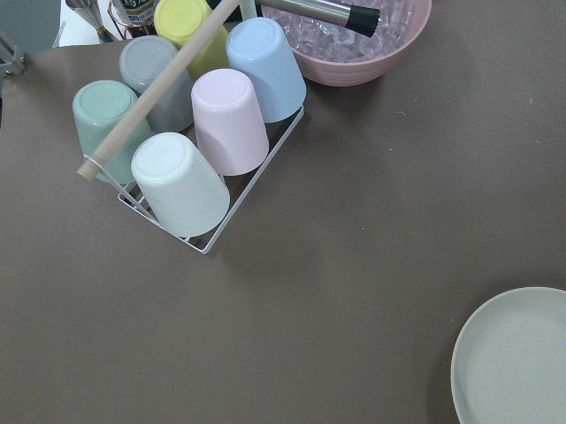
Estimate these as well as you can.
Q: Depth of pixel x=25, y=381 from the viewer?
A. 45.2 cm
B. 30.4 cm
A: A.
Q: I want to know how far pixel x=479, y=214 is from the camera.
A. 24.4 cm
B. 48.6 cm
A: B.
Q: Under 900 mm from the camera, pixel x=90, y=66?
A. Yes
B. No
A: A.
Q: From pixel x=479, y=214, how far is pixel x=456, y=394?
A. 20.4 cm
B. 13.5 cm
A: A.
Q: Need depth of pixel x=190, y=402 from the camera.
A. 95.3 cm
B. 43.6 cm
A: B.
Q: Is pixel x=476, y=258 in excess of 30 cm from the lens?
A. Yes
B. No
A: A.
